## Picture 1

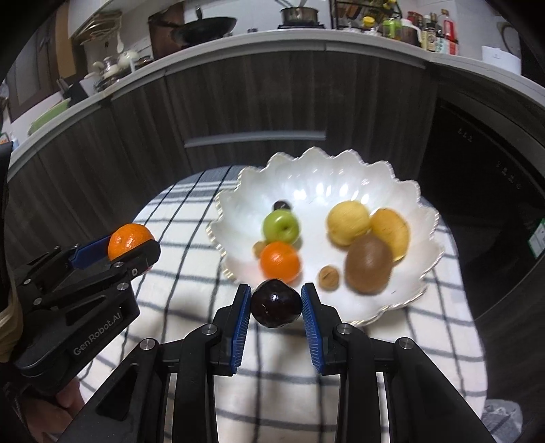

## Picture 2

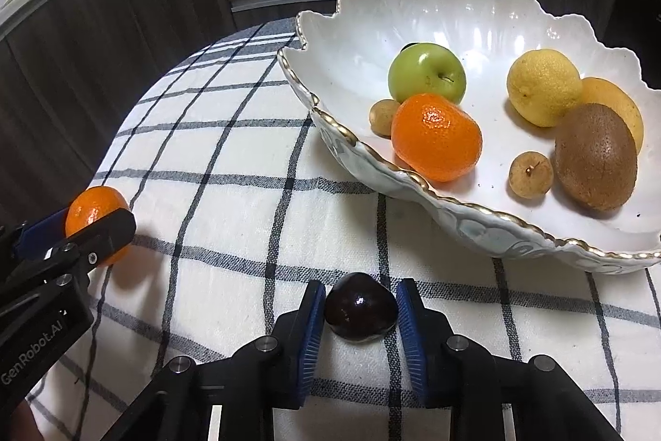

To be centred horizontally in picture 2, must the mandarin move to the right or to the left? left
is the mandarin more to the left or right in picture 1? left
